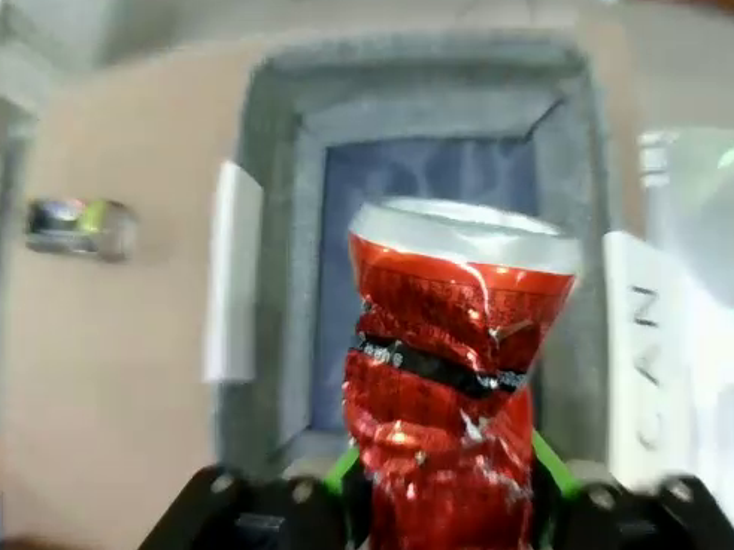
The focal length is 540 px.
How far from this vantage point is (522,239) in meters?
0.107

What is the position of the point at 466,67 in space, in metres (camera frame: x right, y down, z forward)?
(0.064, -0.139, 0.340)

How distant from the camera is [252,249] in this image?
33.5 centimetres

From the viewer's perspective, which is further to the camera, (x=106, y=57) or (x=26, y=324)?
(x=106, y=57)

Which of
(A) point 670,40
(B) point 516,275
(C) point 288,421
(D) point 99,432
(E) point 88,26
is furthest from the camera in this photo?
(E) point 88,26

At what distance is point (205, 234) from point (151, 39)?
1590 mm

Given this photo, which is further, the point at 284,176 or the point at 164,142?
the point at 164,142

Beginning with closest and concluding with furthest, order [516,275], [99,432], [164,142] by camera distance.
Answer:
1. [516,275]
2. [99,432]
3. [164,142]

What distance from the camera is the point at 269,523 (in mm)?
103

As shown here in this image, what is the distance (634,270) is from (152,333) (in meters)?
0.363

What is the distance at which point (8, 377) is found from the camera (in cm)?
46.3

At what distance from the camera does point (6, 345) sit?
47.1cm

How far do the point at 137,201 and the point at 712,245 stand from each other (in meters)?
0.516

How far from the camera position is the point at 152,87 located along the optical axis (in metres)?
0.485

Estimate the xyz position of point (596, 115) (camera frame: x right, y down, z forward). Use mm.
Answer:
(135, -97, 294)

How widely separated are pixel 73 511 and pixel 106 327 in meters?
0.176

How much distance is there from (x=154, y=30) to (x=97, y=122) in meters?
1.449

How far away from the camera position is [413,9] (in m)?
1.427

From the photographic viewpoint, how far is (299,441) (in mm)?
360

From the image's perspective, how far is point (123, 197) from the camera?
46.4 cm

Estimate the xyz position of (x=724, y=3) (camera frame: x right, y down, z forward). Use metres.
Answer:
(0.982, -0.781, 1.147)

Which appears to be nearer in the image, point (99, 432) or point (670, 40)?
point (99, 432)

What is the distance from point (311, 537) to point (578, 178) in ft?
1.041
